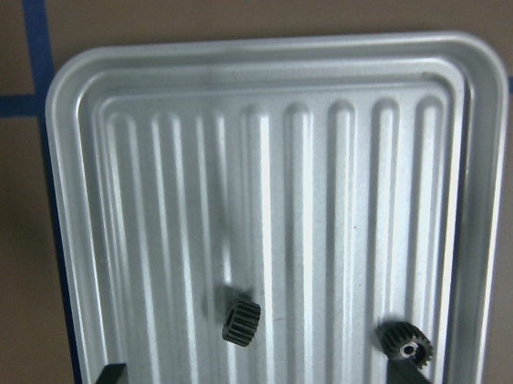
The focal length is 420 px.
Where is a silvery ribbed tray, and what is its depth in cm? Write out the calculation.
Pixel: (66, 91)
Edges: (64, 244), (494, 232)
Size in the image = √((494 - 64)² + (244 - 232)²) = 430 px
Actual size ≈ 20.3 cm
Distance = focal length × actual size / size in the image = 420 × 20.3 / 430 = 19.8 cm
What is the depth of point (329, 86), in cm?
18.9
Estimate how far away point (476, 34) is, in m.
0.19
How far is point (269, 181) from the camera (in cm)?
19.8
